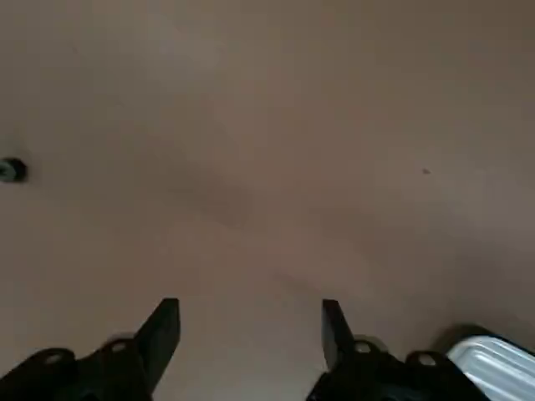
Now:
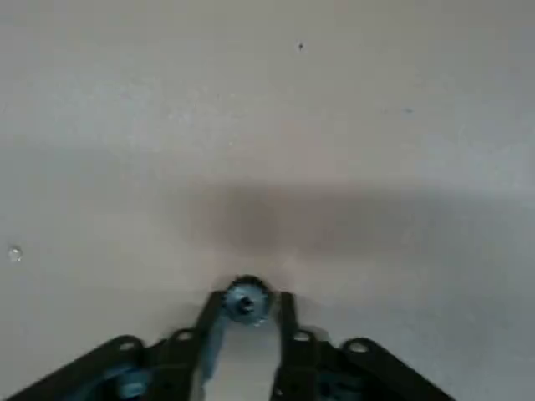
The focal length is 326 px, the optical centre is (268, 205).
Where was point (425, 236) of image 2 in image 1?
[117, 175]
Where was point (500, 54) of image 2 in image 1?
[173, 94]
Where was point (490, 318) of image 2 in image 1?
[140, 230]
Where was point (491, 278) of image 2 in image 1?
[145, 210]
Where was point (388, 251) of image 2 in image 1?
[98, 176]
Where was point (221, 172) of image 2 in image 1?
[25, 105]
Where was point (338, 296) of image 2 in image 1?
[69, 191]
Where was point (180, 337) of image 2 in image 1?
on the gripper
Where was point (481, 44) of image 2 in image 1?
[165, 85]
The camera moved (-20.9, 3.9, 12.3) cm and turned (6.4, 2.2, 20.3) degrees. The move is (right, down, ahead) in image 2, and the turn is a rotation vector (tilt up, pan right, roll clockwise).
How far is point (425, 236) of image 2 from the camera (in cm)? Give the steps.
In image 1: (117, 175)
Lens distortion: small
Corrected for the turn = (117, 175) rotated by (-6.4, -2.2, -20.3) degrees = (106, 268)
Disparity in x = 106 - 425 = -319 px
Pixels from centre = 106 - 268 = -162 px
Depth = (focal length × move right - pixels from centre × move ahead) / disparity = (326 × (-20.9) - (-162) × 12.3) / (-319) = (-6813.4 - (-1992.6)) / (-319) = -4820.8 / (-319) = 15.1 cm
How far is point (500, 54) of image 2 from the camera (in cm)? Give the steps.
In image 1: (173, 94)
Lens distortion: small
Corrected for the turn = (173, 94) rotated by (-6.4, -2.2, -20.3) degrees = (136, 172)
Disparity in x = 136 - 500 = -364 px
Pixels from centre = 136 - 268 = -132 px
Depth = (focal length × move right - pixels from centre × move ahead) / disparity = (326 × (-20.9) - (-132) × 12.3) / (-364) = (-6813.4 - (-1623.6)) / (-364) = -5189.8 / (-364) = 14.3 cm
